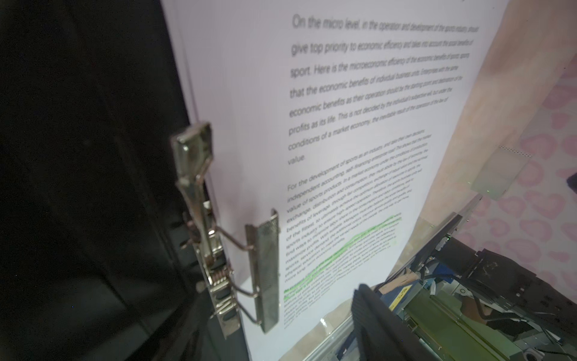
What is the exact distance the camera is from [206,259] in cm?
8.3

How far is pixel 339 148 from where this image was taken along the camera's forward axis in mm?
101

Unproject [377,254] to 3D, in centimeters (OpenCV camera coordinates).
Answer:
(11.3, 8.1, 23.6)

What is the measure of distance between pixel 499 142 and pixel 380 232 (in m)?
0.36

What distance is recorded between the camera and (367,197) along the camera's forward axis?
0.15m

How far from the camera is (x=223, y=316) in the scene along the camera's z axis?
0.359ft

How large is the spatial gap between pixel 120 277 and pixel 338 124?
0.332ft

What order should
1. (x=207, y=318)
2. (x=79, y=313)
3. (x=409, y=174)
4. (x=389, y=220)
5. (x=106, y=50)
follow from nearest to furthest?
1. (x=106, y=50)
2. (x=79, y=313)
3. (x=207, y=318)
4. (x=409, y=174)
5. (x=389, y=220)

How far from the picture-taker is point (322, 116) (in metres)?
0.08

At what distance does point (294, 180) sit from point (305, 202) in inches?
0.74

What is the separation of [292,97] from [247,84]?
0.02 meters

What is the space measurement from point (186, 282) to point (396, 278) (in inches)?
16.03

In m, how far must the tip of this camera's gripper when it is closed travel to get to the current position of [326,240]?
0.06

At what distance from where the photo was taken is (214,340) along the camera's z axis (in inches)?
4.81

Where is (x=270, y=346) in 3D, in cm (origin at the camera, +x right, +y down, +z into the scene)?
(-0.9, 14.0, 18.2)

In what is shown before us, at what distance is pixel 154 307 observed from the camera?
0.279 ft

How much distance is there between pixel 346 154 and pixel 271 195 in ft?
0.15

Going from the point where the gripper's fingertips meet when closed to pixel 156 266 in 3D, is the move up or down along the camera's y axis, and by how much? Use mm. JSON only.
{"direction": "up", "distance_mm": 20}

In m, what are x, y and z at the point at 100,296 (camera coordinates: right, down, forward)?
(-0.062, 0.037, 0.069)

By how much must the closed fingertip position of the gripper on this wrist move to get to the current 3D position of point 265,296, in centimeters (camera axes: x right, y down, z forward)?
(-0.7, 0.5, 0.9)

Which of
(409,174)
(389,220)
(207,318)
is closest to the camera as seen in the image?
(207,318)

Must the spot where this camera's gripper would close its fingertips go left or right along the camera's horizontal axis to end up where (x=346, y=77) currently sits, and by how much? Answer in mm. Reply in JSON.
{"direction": "right", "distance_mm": 27}

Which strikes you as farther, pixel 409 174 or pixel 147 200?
pixel 409 174

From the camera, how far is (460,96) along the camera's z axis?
6.21 inches

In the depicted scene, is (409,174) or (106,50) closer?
(106,50)

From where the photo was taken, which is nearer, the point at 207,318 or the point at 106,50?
the point at 106,50

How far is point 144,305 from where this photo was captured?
8.1cm
